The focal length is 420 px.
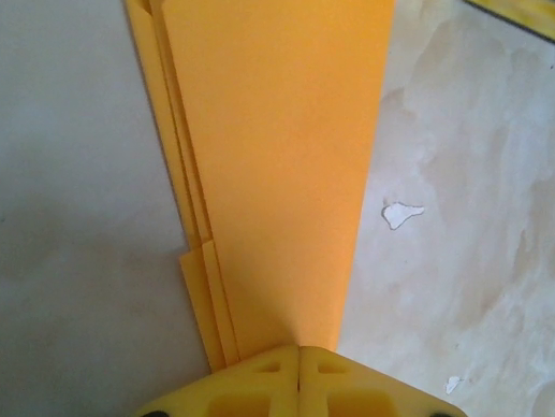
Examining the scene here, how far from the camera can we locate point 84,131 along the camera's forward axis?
0.062 m

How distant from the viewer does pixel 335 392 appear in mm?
70

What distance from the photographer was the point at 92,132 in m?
0.063

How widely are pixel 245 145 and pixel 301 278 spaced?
0.031 metres

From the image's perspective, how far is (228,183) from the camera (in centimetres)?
7.5

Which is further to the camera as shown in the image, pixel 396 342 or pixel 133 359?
pixel 396 342

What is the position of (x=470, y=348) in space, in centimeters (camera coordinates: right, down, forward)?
(6.7, 4.9, 14.3)

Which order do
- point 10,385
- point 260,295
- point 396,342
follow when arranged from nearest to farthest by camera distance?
1. point 10,385
2. point 260,295
3. point 396,342

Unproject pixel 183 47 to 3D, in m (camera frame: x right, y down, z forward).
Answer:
(-0.015, -0.025, 0.066)

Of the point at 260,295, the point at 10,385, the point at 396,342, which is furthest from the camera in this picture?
the point at 396,342

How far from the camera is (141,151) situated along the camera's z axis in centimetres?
6.7

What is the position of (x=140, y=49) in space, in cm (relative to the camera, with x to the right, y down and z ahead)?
(-2.0, -2.3, 6.4)

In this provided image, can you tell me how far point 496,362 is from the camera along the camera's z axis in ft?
0.515

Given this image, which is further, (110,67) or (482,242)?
(482,242)

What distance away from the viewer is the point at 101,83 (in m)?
0.062

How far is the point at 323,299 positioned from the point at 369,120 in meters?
0.041

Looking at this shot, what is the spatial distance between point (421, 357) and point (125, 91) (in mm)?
110

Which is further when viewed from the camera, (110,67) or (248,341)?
(248,341)

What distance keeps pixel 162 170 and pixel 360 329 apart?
6.5cm

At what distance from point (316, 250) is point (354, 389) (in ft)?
0.095

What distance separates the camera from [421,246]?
0.378ft

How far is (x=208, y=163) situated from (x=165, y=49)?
0.019 metres

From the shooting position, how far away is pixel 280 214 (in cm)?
8.2
